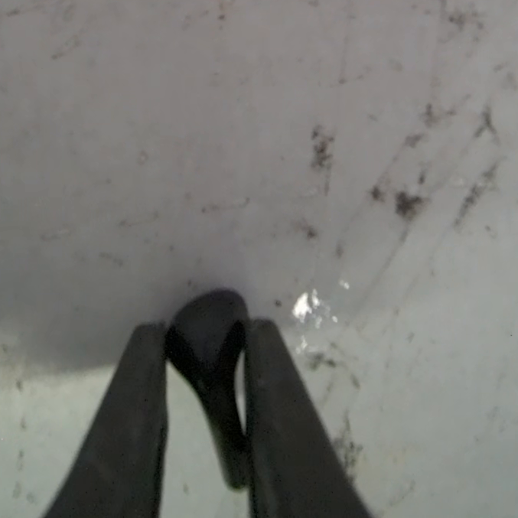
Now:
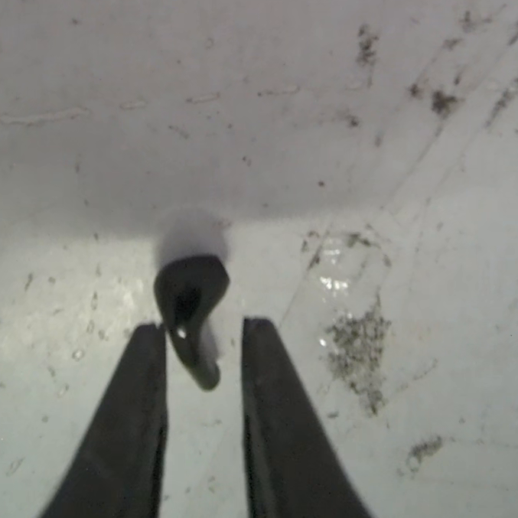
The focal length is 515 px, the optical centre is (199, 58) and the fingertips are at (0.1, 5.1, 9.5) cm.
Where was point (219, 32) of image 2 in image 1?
[153, 144]
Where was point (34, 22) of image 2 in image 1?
out of view
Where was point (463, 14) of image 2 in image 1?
[424, 107]
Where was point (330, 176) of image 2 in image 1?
[288, 294]
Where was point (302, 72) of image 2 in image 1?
[251, 182]
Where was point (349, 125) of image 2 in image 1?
[306, 236]
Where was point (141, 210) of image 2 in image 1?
[71, 351]
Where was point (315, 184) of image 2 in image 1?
[271, 304]
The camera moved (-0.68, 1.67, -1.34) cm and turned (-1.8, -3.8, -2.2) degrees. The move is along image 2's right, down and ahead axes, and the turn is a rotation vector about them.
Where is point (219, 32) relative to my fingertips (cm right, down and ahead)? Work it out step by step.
In image 1: (153, 144)
Lens distortion: small
Without the rotation = (153, 144) rotated by (1.8, 3.8, 2.2) degrees = (184, 126)
Parallax in y = 126 - 32 = 94 px
Pixels from centre = 126 - 58 = 68 px
Depth = (focal length · move down - pixels from centre · move ahead) / parallax = (515 · 1.67 - 68 · (-1.34)) / 94 = (860.05 - (-91.12)) / 94 = 951.17 / 94 = 10.1 cm
Right of the camera = (x - centre x) · depth / focal length = (219 - 199) · 10.1 / 515 = 0.4 cm
Down from the camera = (y - centre y) · depth / focal length = (32 - 58) · 10.1 / 515 = -0.5 cm
Offset = (right, down, depth) - fingertips = (0.4, -0.5, 10.1) - (0.1, 5.1, 9.5) = (0.3, -5.6, 0.6) cm
Is that point where the fingertips would close? no
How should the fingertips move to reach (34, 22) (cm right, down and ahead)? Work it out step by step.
In image 1: out of view, so can't triangulate
Estimated depth ≈ 10.5 cm
Right of the camera = (x - centre x) · depth / focal length = (34 - 199) · 10.5 / 515 = -3.4 cm
Down from the camera = (y - centre y) · depth / focal length = (22 - 58) · 10.5 / 515 = -0.7 cm
Offset = (right, down, depth) - fingertips = (-3.4, -0.7, 10.5) - (0.1, 5.1, 9.5) = (-3.5, -5.8, 1.0) cm
Is that point where the fingertips would close? no
